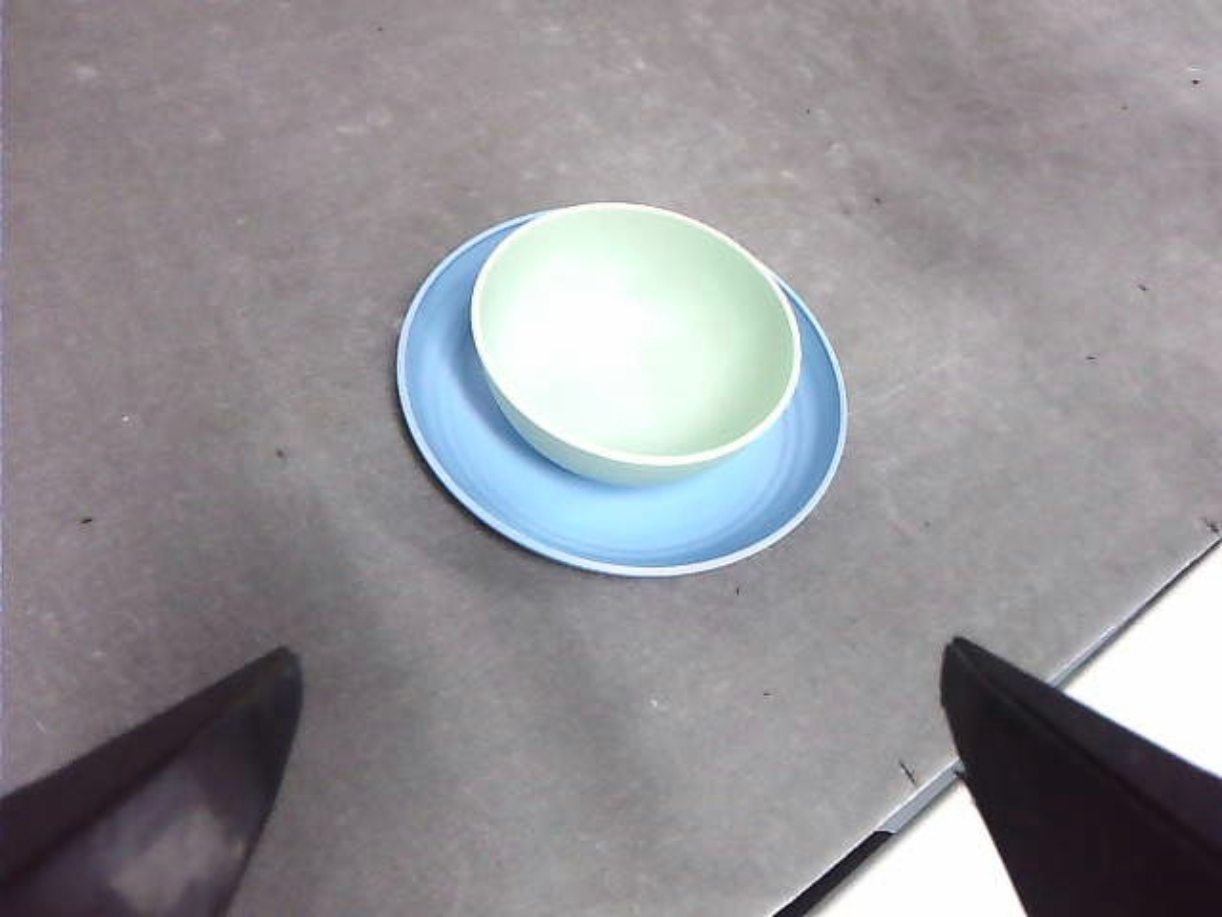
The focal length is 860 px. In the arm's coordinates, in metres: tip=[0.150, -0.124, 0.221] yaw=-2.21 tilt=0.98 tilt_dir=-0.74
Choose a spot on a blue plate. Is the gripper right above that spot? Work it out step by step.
Blue plate: pixel (697, 524)
Where the gripper would land: (541, 904)
Error right in the image ≈ 0.058 m
Error up in the image ≈ 0.145 m
Image right, in the arm's axes = (cos(yaw), sin(yaw)) = (cos(-2.21), sin(-2.21)) = (-0.597, -0.803)
Image up, in the arm's axes = (-sin(yaw), cos(yaw)) = (0.803, -0.597)
Move = error right * image right + error up * image up = 0.058 * (-0.597, -0.803) + 0.145 * (0.803, -0.597) = (0.082, -0.133) m
Goal = tip + move = (0.150, -0.124) + (0.082, -0.133) = (0.232, -0.257) m
Distance to move = sqrt(0.082^2 + (-0.133)^2) = 0.156 m
Lined up (within 0.02 m)? 0.156 >= 0.02, so no
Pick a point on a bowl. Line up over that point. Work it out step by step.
Bowl: pixel (638, 344)
Where the gripper would land: (541, 904)
Error right in the image ≈ 0.034 m
Error up in the image ≈ 0.243 m
Image right, in the arm's axes = (cos(yaw), sin(yaw)) = (cos(-2.21), sin(-2.21)) = (-0.597, -0.803)
Image up, in the arm's axes = (-sin(yaw), cos(yaw)) = (0.803, -0.597)
Move = error right * image right + error up * image up = 0.034 * (-0.597, -0.803) + 0.243 * (0.803, -0.597) = (0.175, -0.172) m
Goal = tip + move = (0.150, -0.124) + (0.175, -0.172) = (0.325, -0.296) m
Distance to move = sqrt(0.175^2 + (-0.172)^2) = 0.245 m
Lined up before the move (within 0.02 m)? 0.245 >= 0.02, so no
